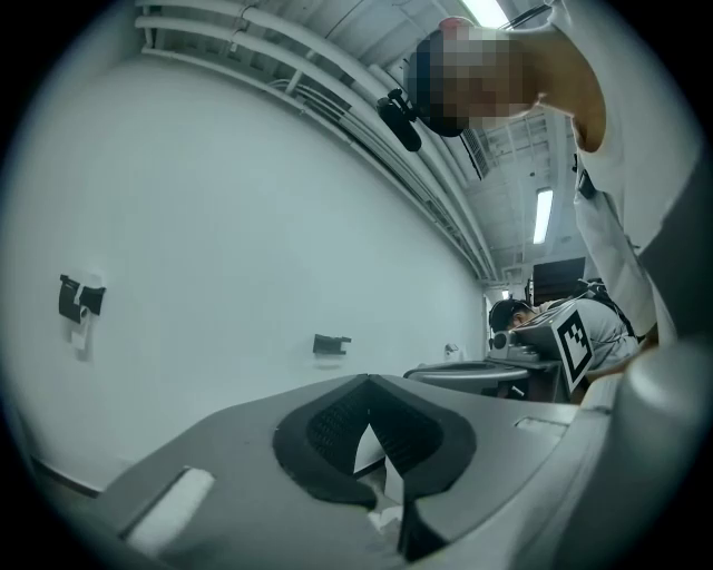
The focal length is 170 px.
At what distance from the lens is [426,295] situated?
5.272 feet

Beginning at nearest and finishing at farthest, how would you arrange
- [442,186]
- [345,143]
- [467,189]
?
[345,143], [442,186], [467,189]

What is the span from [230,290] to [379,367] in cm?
98.4

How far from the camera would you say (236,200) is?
0.622 m

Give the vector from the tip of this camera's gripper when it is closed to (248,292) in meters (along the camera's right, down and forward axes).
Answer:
(-0.472, -0.022, 0.526)

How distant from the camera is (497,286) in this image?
377.2 cm

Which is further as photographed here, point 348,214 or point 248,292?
point 348,214

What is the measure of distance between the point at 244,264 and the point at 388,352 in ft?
3.392

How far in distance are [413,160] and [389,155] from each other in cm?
22.6

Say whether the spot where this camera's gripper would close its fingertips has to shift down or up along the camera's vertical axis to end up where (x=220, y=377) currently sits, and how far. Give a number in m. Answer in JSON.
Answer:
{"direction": "down", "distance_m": 0.317}

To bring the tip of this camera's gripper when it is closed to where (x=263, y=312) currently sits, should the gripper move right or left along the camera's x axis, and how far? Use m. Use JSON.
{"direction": "left", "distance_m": 0.421}

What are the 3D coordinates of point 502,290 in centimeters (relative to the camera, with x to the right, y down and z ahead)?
(398.3, 14.7, 383.1)

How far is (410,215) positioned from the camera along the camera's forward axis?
1617 millimetres

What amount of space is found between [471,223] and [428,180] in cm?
82.7

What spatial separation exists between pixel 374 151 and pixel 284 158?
81.9cm

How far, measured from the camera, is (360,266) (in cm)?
106.8

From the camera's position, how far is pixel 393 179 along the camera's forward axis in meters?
1.321

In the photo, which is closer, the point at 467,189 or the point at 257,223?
the point at 257,223

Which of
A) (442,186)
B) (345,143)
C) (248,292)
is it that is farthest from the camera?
(442,186)

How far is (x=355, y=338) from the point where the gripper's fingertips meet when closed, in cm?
90.5

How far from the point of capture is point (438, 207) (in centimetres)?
172.4

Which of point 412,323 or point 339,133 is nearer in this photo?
point 339,133

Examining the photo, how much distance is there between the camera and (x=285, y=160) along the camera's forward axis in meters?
0.796

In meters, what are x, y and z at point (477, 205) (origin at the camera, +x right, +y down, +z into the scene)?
(1.556, -1.048, 1.828)

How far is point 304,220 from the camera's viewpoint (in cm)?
84.8

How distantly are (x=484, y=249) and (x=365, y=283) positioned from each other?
217.2cm

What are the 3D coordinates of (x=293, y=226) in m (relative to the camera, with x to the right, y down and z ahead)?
(-0.335, -0.299, 0.804)
